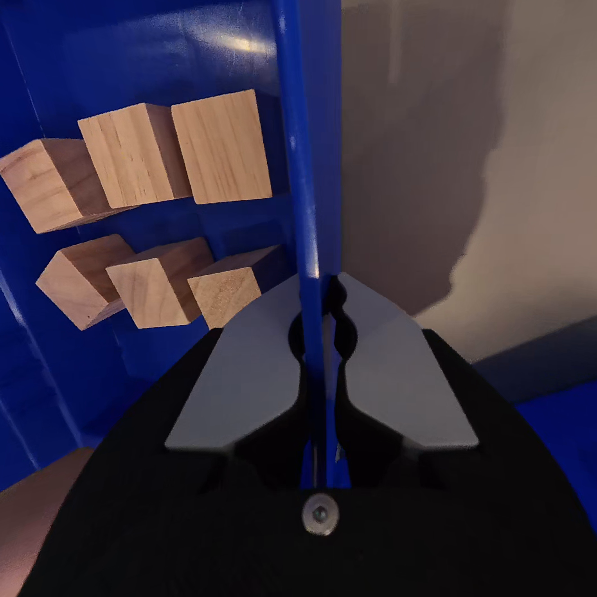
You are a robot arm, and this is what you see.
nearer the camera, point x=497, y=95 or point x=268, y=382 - point x=268, y=382
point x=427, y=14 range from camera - 148 mm
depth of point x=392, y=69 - 162 mm
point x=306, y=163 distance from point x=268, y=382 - 53 mm
